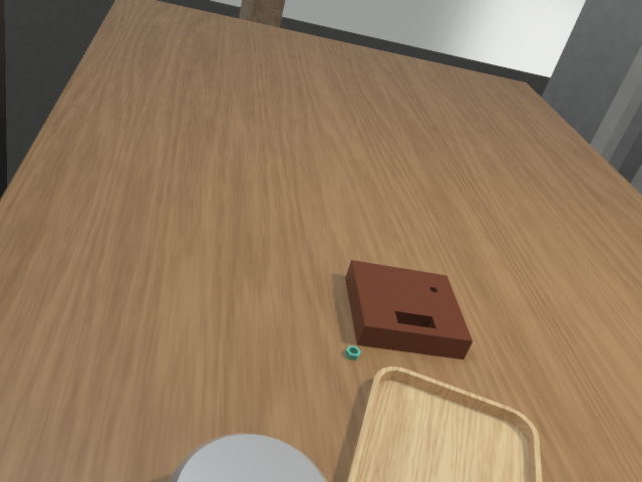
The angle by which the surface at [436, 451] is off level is 0 deg.
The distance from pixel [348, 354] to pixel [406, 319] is 62 millimetres.
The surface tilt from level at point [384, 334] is 90 deg.
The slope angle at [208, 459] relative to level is 0 deg.
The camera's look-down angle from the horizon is 32 deg.
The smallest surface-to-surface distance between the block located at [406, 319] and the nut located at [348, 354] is 8 millimetres.
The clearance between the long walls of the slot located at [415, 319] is 14 millimetres.
